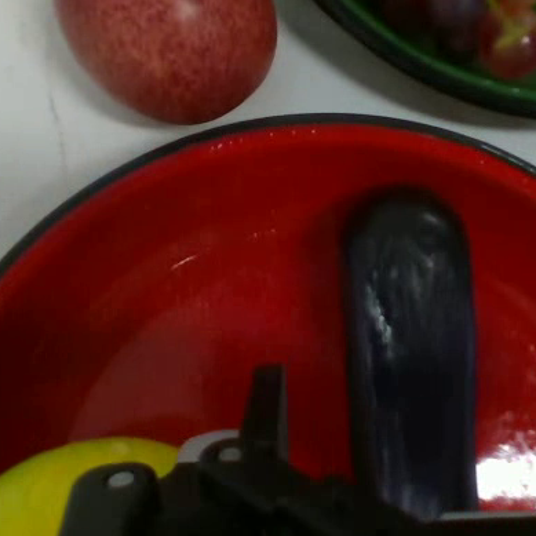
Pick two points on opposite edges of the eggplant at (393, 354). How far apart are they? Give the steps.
Physical size ≈ 3.6 cm
Opposite edges: (347, 357), (475, 350)
Size in the image = √((475 − 347)² + (357 − 350)²) = 128 px
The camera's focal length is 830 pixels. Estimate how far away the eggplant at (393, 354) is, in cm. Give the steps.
Depth = focal length × physical size ÷ size in the image = 830 × 3.6 ÷ 128 = 23.3 cm
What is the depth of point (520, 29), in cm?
24.4
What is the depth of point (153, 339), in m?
0.257
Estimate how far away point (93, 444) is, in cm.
21.2
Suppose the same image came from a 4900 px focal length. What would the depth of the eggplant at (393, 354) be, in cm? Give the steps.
Depth = focal length × physical size ÷ size in the image = 4900 × 3.6 ÷ 128 = 137.8 cm
